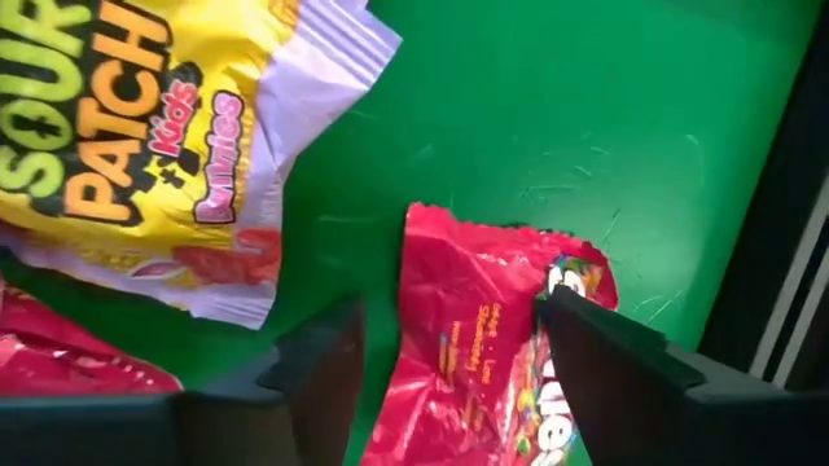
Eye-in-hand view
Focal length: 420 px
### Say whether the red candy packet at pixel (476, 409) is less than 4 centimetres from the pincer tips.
yes

